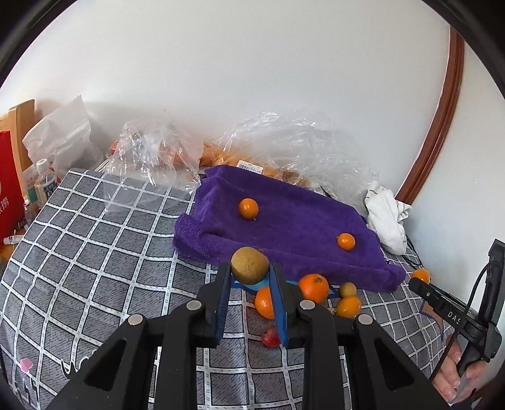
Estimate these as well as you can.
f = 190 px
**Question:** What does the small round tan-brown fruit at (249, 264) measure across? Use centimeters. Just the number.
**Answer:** 2.4

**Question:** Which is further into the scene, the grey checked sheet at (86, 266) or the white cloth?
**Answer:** white cloth

